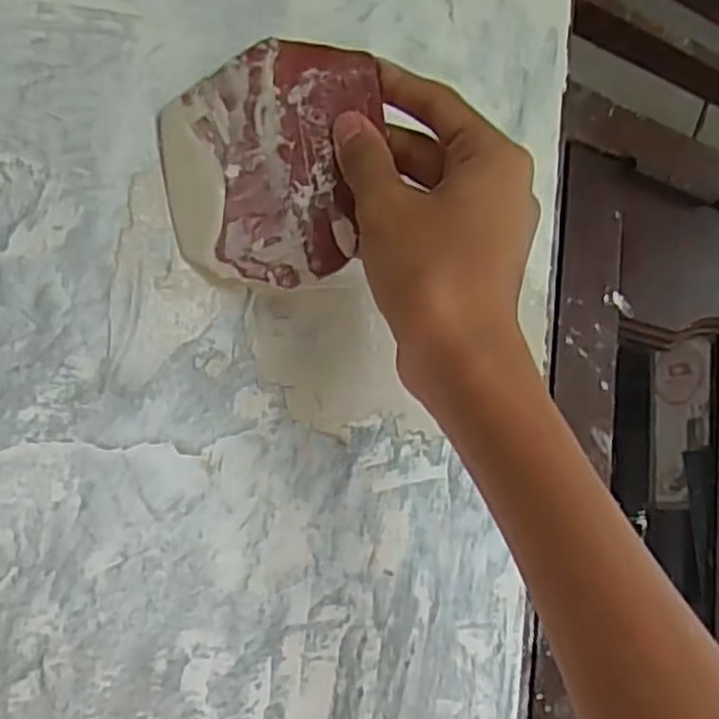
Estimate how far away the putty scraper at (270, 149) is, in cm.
31.0
